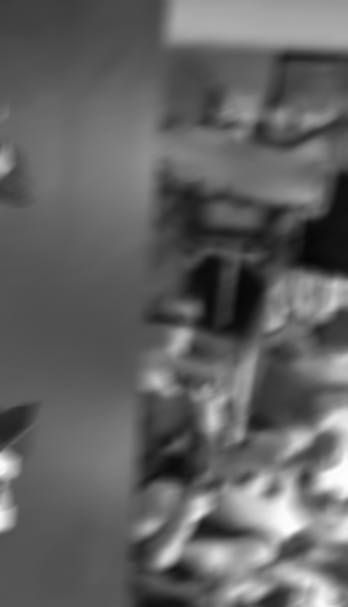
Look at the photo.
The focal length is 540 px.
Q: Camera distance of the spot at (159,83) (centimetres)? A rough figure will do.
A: 55
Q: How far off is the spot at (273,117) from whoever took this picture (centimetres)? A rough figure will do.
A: 560
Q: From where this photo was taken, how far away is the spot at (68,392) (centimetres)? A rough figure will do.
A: 50
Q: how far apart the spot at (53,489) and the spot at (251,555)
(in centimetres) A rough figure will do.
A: 158
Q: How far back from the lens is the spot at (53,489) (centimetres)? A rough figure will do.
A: 52
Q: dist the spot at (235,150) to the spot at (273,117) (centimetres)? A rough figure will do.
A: 305
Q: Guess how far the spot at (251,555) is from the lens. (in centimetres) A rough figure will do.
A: 189
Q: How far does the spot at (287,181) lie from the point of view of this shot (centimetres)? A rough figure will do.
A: 251
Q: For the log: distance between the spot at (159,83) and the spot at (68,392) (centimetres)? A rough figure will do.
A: 33
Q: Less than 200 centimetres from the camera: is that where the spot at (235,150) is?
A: no
